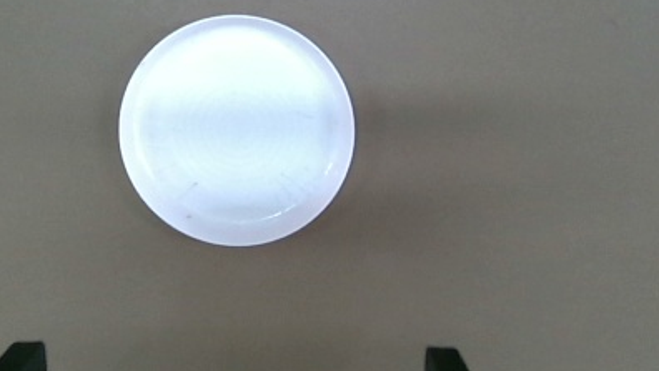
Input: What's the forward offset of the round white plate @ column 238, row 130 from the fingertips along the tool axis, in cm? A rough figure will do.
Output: 36 cm
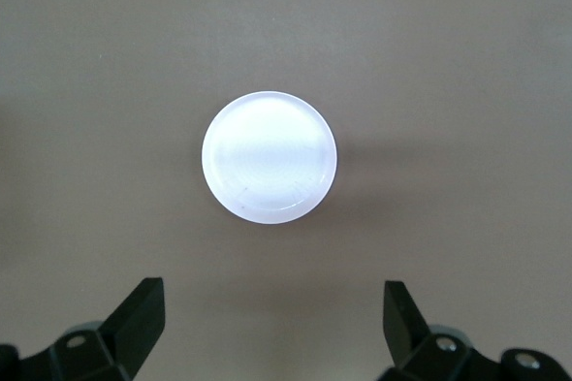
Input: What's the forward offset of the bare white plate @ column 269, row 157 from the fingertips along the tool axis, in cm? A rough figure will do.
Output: 36 cm
